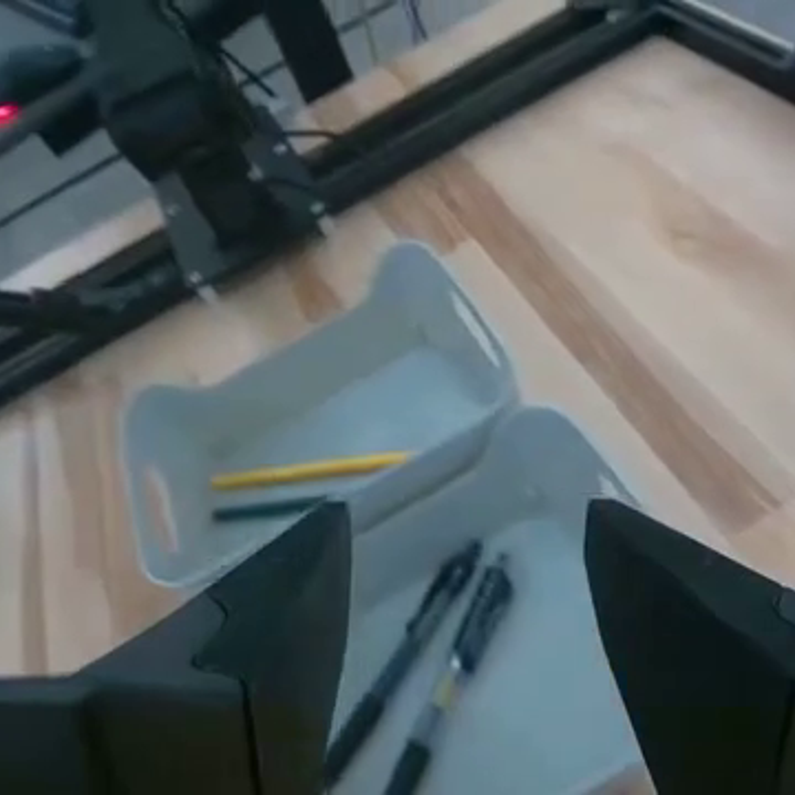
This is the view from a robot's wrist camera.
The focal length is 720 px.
From the camera's view, to sweep the yellow pencil at (312,469) away from the gripper, do you sweep to the left?
[1] yes
[2] no
1
I want to add a text label beside the yellow pencil at (312,469) on its side away from the gripper. Should it go to the right or left of the yellow pencil at (312,469)?
[1] left
[2] right
1
